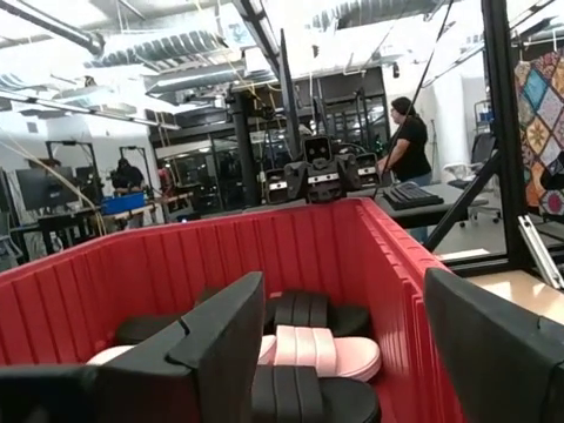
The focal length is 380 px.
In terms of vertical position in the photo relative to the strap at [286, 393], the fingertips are further up.
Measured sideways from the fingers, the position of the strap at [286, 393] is 3 centimetres left.
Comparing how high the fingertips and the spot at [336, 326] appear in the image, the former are higher.
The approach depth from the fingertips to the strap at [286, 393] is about 18 centimetres.
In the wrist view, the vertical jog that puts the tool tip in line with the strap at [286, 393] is 23 centimetres down.
